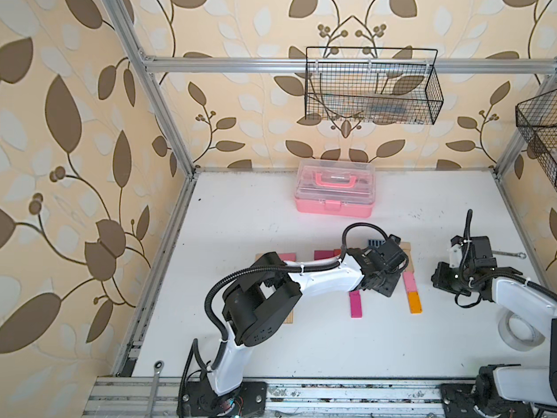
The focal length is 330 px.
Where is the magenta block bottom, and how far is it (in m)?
(356, 308), 0.883 m
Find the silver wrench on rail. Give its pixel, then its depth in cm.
(158, 367), 80.3 cm
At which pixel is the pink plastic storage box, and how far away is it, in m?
(336, 188), 1.014 m
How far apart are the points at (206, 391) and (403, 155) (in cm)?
94.6
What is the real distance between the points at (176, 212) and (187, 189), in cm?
11.0
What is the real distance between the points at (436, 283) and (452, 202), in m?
0.42
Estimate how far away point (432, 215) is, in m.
1.09
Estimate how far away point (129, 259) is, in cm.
91.3
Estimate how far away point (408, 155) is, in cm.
121.4
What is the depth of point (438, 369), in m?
0.81
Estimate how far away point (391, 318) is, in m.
0.90
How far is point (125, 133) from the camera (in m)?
0.89
